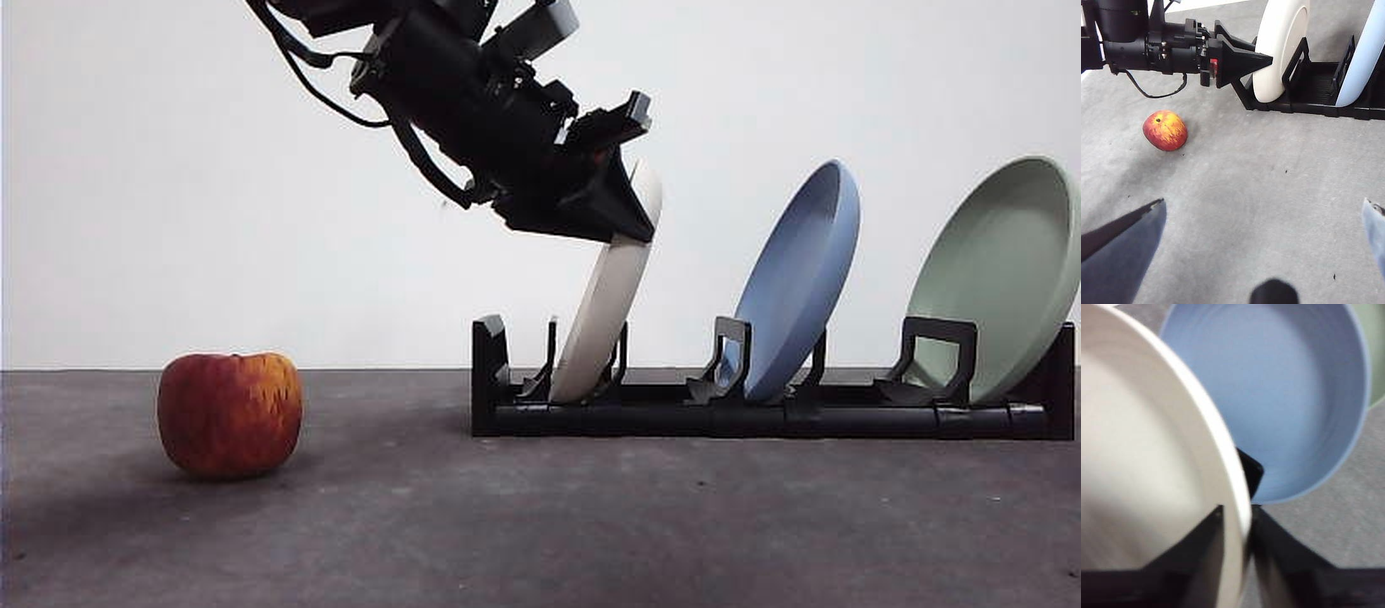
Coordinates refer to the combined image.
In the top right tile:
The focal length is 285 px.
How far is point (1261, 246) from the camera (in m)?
0.39
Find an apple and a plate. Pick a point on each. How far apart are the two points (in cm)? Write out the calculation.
Apple: at (1165, 130), depth ~ 50.8 cm
Plate: at (1282, 43), depth ~ 39.7 cm
Offset across the image ~ 23.1 cm
Depth offset = 50.8 - 39.7 = 11.1 cm
Distance = sqrt(offset across the image**2 + depth offset**2) = sqrt(23.1**2 + 11.1**2) = 25.6 cm
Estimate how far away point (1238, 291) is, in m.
0.36
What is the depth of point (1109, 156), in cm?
60.8
